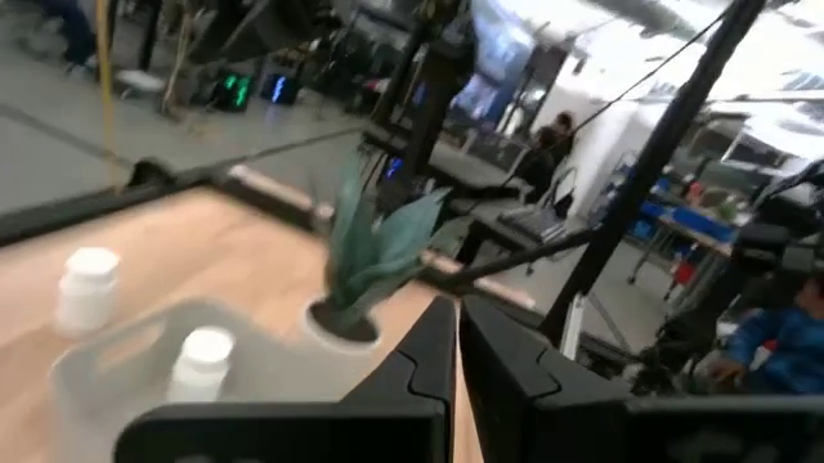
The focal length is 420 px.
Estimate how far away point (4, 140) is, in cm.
224.2
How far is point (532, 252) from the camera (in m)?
0.780
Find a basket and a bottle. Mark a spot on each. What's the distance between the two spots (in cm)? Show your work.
Basket: at (112, 372), depth ≈ 30.8 cm
Bottle: at (201, 365), depth ≈ 31.6 cm
Offset across the image ≈ 6.3 cm
Depth offset = 31.6 − 30.8 = 0.8 cm
Distance = √(offset across the image² + depth offset²) = √(6.3² + 0.8²) = 6.4 cm
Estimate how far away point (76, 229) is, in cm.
50.9
